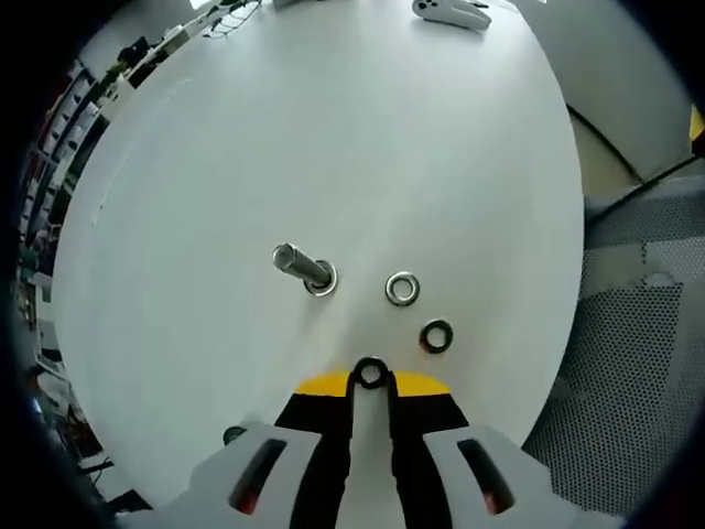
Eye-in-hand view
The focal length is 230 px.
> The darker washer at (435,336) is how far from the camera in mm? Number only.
127
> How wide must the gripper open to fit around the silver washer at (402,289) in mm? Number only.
20
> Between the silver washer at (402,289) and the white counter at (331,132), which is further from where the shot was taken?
white counter
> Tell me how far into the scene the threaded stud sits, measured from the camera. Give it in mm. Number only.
87
